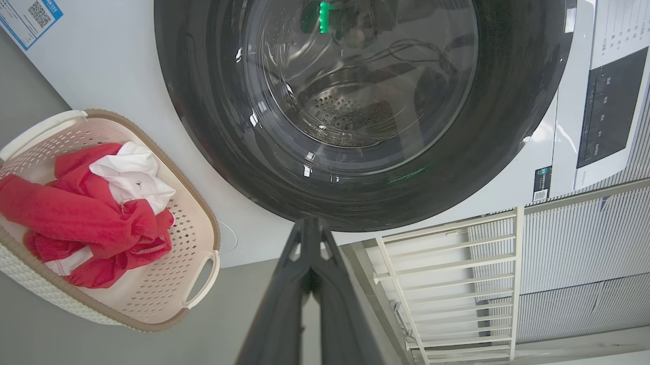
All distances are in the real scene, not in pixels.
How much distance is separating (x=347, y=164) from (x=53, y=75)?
48.3 centimetres

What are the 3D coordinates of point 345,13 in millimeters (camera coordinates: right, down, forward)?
(27, -215, 338)

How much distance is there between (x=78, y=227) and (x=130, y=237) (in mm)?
59

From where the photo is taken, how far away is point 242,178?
0.42m

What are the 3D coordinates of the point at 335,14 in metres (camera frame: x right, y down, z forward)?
(0.013, -0.215, 0.340)

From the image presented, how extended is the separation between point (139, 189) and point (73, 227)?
0.09 meters

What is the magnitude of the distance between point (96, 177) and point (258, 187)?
0.727 ft

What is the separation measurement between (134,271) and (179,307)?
123 mm

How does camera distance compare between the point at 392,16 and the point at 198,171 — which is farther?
the point at 198,171

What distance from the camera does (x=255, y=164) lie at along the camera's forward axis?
0.42 m

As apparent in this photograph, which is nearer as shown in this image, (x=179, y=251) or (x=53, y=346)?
(x=53, y=346)

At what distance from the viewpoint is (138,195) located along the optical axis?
0.36 metres

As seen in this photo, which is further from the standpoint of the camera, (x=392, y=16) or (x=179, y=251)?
(x=179, y=251)

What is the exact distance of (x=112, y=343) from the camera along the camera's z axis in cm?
39.0

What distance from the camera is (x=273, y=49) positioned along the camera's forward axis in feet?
1.22

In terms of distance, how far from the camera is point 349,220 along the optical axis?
0.46m

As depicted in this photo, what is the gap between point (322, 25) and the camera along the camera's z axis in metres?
0.35

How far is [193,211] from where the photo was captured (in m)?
0.48

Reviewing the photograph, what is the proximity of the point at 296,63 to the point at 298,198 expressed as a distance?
8.21 inches

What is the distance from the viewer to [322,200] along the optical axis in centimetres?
45.6

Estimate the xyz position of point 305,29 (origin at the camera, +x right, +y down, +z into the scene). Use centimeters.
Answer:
(-2.6, -20.5, 35.6)
